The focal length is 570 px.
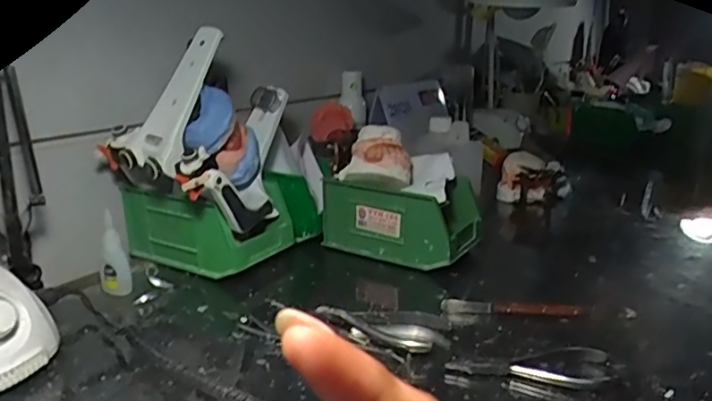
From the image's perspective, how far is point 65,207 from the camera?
0.606 m

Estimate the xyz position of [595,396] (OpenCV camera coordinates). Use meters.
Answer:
(0.172, 0.141, 0.411)

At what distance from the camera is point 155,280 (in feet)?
1.908

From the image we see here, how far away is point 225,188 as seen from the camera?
54.2 centimetres

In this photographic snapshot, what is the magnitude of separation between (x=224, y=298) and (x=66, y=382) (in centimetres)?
16.7

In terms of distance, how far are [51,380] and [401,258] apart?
1.174 ft

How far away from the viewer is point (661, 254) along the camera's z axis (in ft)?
2.153

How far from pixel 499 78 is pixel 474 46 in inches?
3.98

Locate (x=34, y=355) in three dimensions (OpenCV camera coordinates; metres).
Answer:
(-0.240, 0.116, 0.425)

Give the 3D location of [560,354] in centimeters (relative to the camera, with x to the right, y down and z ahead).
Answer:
(16.3, 12.3, 45.4)

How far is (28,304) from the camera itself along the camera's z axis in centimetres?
43.8

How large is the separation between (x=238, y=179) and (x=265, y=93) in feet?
0.398

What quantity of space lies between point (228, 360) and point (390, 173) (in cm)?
27.4

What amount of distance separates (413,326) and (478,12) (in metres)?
1.033

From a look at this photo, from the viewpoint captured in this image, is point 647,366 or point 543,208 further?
point 543,208

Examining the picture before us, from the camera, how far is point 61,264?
0.606 meters

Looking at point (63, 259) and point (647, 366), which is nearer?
point (647, 366)

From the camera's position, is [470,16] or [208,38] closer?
[208,38]

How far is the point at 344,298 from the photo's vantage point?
63.2 cm

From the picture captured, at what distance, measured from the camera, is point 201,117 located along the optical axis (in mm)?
564

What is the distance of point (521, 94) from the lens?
4.670ft

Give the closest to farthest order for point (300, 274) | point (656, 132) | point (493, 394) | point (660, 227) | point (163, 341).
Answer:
point (493, 394)
point (163, 341)
point (300, 274)
point (660, 227)
point (656, 132)

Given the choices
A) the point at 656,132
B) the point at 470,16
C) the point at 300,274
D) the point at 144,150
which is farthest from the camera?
the point at 470,16
